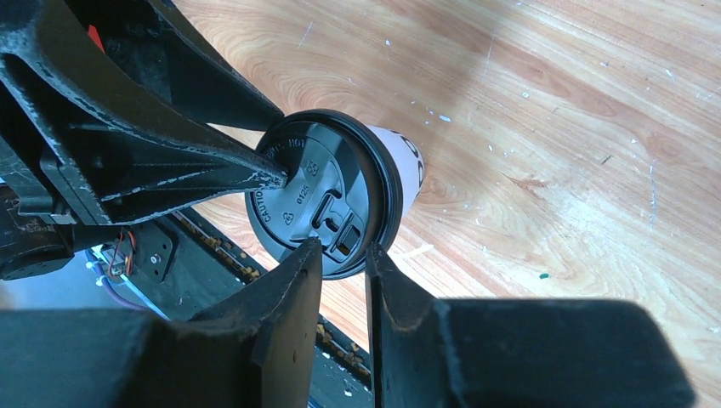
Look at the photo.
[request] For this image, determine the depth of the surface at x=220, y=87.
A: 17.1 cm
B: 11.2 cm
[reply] A: 17.1 cm
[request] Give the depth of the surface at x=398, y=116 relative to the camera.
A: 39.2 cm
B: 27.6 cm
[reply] B: 27.6 cm
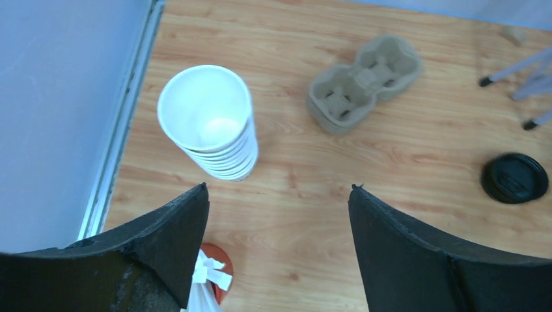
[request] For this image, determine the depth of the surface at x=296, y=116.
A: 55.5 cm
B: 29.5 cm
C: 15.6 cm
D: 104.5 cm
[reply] A: 55.5 cm
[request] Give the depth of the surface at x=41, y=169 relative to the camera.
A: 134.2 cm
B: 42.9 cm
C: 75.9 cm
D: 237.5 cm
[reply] B: 42.9 cm
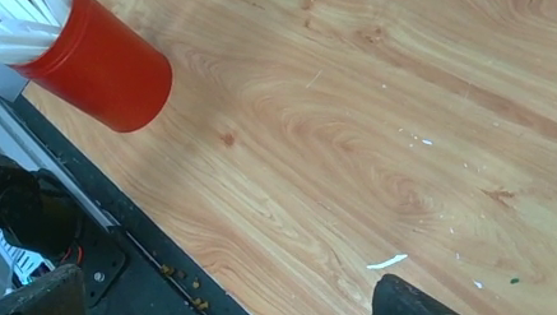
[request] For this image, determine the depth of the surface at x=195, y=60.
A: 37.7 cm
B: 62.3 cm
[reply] B: 62.3 cm
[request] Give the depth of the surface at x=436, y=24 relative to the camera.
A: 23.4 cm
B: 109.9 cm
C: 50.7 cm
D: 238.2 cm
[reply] C: 50.7 cm
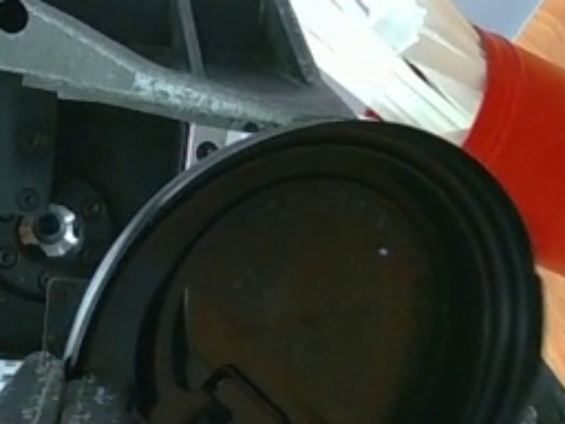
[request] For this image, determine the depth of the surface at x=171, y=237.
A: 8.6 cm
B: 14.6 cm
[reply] B: 14.6 cm
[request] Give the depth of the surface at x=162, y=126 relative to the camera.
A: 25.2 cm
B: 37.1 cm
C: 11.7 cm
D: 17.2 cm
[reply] A: 25.2 cm
